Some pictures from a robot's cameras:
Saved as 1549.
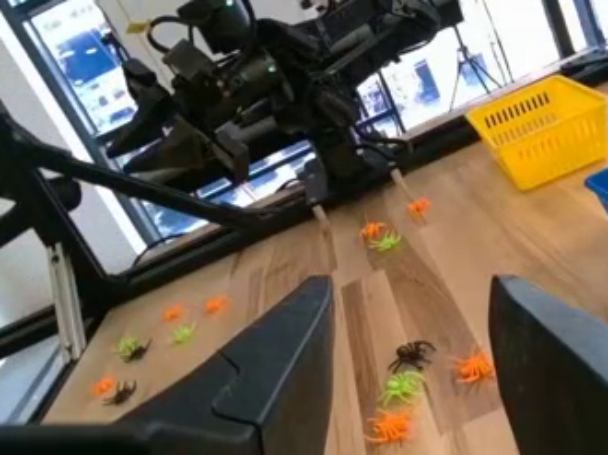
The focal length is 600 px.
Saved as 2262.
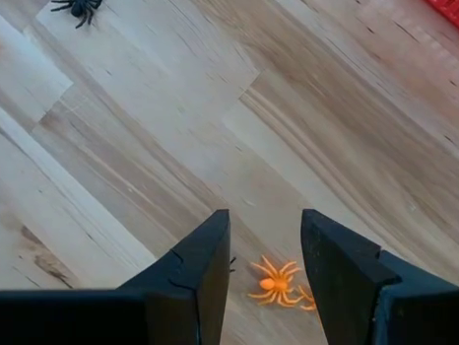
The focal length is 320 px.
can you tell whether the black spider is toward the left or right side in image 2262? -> left
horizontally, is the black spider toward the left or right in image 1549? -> right
